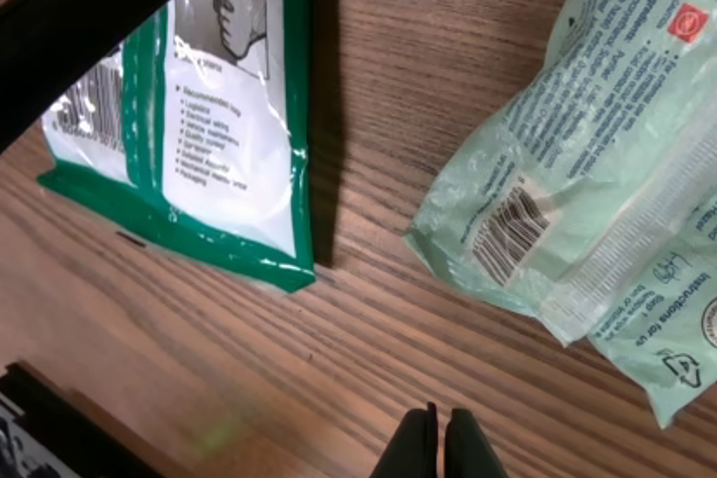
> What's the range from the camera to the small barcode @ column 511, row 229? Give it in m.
0.13 m
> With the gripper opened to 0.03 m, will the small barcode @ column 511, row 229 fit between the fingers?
yep
